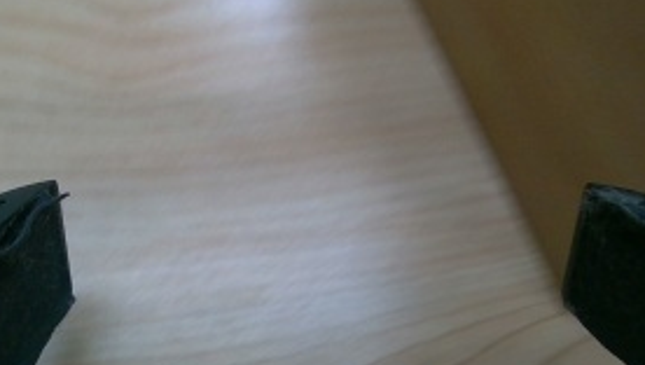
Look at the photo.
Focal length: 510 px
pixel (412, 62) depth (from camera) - 0.170 meters
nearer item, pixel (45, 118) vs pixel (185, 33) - Pixel (45, 118)
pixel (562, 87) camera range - 0.135 meters
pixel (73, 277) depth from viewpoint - 0.103 meters
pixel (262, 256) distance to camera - 0.119 meters
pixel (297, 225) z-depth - 0.126 meters
